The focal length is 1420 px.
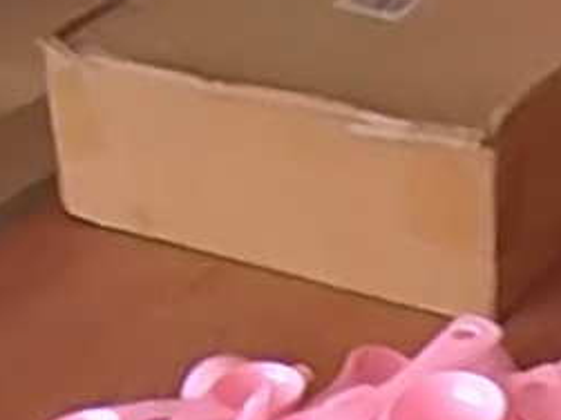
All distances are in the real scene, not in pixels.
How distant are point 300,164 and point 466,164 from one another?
0.100m

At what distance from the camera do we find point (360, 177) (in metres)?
0.677

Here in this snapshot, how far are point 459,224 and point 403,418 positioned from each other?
0.205m

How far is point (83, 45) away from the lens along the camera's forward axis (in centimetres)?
76.6

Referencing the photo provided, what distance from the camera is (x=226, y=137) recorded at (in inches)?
27.86

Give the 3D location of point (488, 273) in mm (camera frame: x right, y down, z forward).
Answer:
(94, 29, 658)

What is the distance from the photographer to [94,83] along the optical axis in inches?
29.37

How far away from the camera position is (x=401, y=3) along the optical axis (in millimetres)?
807

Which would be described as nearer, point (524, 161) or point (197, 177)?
point (524, 161)

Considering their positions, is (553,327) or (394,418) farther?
(553,327)

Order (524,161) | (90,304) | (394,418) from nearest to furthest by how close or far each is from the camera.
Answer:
1. (394,418)
2. (524,161)
3. (90,304)

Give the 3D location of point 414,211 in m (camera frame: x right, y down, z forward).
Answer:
(0.062, 0.001, 0.665)

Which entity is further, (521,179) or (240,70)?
(240,70)

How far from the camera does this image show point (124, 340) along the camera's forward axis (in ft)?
2.321

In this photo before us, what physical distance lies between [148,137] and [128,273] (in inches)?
2.81

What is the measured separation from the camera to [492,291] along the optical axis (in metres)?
0.664

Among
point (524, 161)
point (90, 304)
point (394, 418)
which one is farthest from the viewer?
point (90, 304)

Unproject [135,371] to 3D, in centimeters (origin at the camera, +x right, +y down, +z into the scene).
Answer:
(-7.2, 8.0, 69.9)

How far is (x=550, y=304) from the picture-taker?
0.674 meters

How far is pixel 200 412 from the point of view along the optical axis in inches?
22.05

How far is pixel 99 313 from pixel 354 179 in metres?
0.146

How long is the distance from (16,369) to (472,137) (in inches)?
9.45

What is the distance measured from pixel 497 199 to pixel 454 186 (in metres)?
0.019
